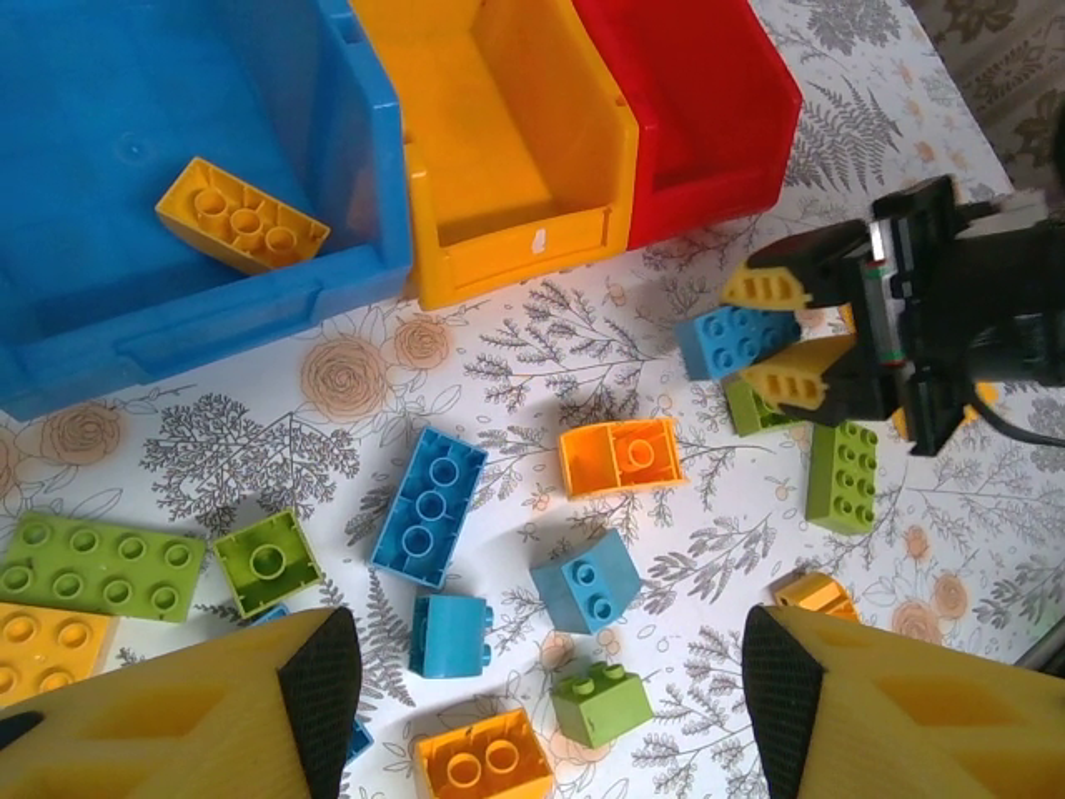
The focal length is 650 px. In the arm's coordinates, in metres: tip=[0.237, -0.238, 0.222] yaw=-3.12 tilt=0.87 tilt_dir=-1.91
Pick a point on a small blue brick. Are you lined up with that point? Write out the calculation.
Small blue brick: at (726, 340)
Where the gripper would land, going straight down: (364, 636)
Error right in the image ≈ 0.156 m
Error up in the image ≈ 0.135 m
Image right, in the arm's axes = (cos(yaw), sin(yaw)) = (cos(-3.12), sin(-3.12)) = (-1.000, -0.022)
Image up, in the arm's axes = (-sin(yaw), cos(yaw)) = (0.022, -1.000)
Move = error right · image right + error up · image up = 0.156 · (-1.000, -0.022) + 0.135 · (0.022, -1.000) = (-0.153, -0.138) m
Goal = tip + move = (0.237, -0.238) + (-0.153, -0.138) = (0.084, -0.376) m
Distance to move = √((-0.153)² + (-0.138)²) = 0.206 m
Lined up (within 0.02 m)? 0.206 ≥ 0.02, so no
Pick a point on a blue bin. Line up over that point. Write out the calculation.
Blue bin: at (120, 90)
Where the gripper would land, going straight down: (364, 636)
Error right in the image ≈ -0.132 m
Error up in the image ≈ 0.240 m
Image right, in the arm's axes = (cos(yaw), sin(yaw)) = (cos(-3.12), sin(-3.12)) = (-1.000, -0.022)
Image up, in the arm's axes = (-sin(yaw), cos(yaw)) = (0.022, -1.000)
Move = error right · image right + error up · image up = -0.132 · (-1.000, -0.022) + 0.240 · (0.022, -1.000) = (0.137, -0.237) m
Goal = tip + move = (0.237, -0.238) + (0.137, -0.237) = (0.374, -0.475) m
Distance to move = √(0.137² + (-0.237)²) = 0.274 m
Lined up to begin with (within 0.02 m)? 0.274 ≥ 0.02, so no
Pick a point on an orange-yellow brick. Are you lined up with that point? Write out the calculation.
Orange-yellow brick: at (50, 648)
Where the gripper would land, going straight down: (364, 636)
Error right in the image ≈ -0.107 m
Error up in the image ≈ -0.004 m
Image right, in the arm's axes = (cos(yaw), sin(yaw)) = (cos(-3.12), sin(-3.12)) = (-1.000, -0.022)
Image up, in the arm's axes = (-sin(yaw), cos(yaw)) = (0.022, -1.000)
Move = error right · image right + error up · image up = -0.107 · (-1.000, -0.022) + (-0.004) · (0.022, -1.000) = (0.107, 0.006) m
Goal = tip + move = (0.237, -0.238) + (0.107, 0.006) = (0.344, -0.232) m
Distance to move = √(0.107² + 0.006²) = 0.107 m
Lined up (within 0.02 m)? 0.107 ≥ 0.02, so no
